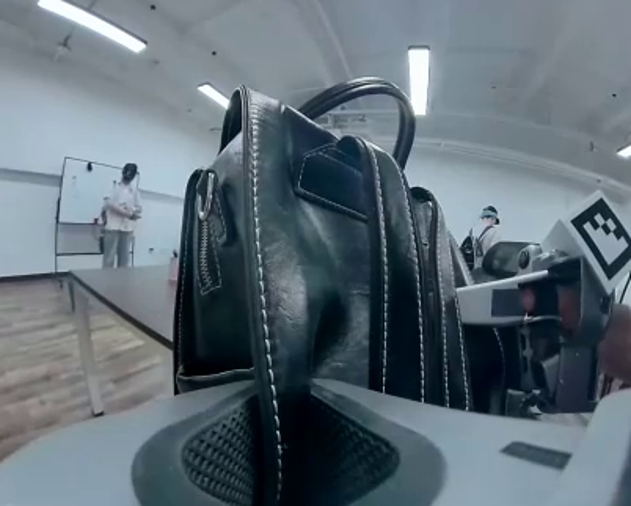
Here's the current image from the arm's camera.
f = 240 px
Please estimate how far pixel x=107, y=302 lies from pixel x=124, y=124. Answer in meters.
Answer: ~3.792 meters
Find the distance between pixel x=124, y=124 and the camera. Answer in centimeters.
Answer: ~266.1 centimeters
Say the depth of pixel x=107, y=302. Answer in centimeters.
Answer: ~49.4 centimeters
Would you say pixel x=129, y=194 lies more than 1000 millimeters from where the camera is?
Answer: yes
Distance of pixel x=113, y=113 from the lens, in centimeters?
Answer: ~245.4 centimeters
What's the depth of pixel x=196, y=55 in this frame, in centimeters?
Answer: ~246.2 centimeters
